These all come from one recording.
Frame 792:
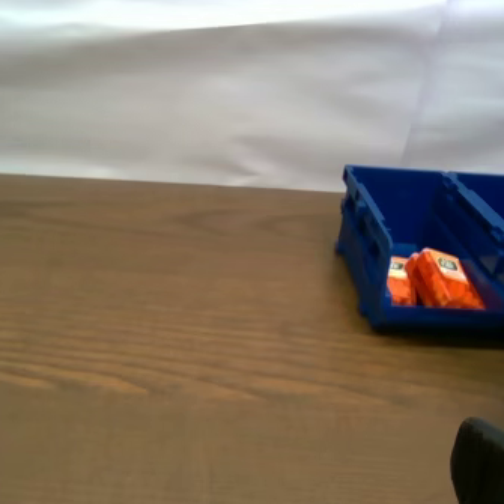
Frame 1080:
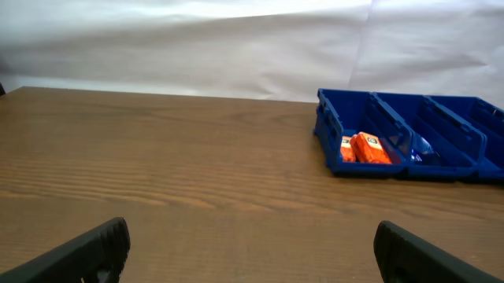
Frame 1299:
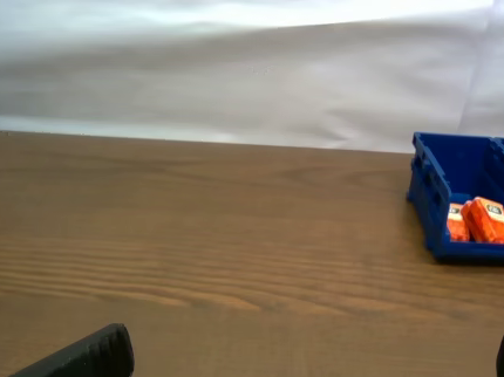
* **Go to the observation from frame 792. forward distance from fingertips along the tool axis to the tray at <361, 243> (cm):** 31.1
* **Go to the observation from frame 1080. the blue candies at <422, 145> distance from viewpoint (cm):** 39.8
